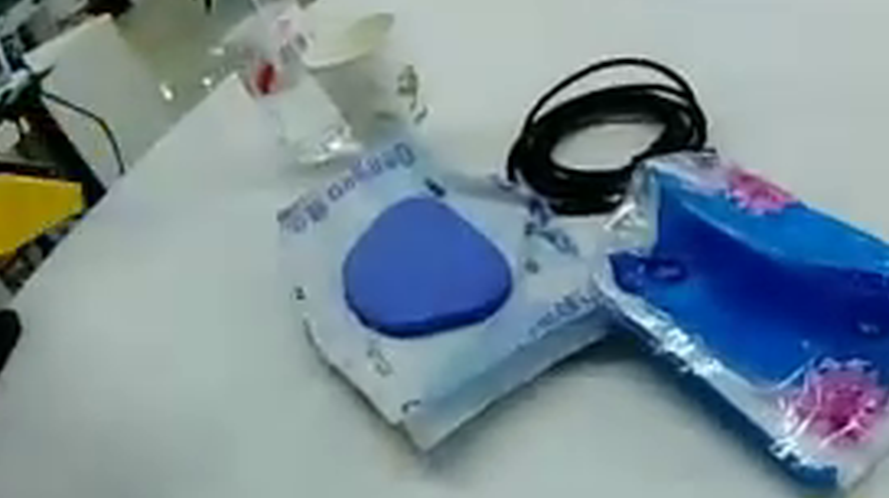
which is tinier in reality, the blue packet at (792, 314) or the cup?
cup
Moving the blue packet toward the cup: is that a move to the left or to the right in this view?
left
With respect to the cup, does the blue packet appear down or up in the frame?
down
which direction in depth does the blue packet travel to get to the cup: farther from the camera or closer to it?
farther
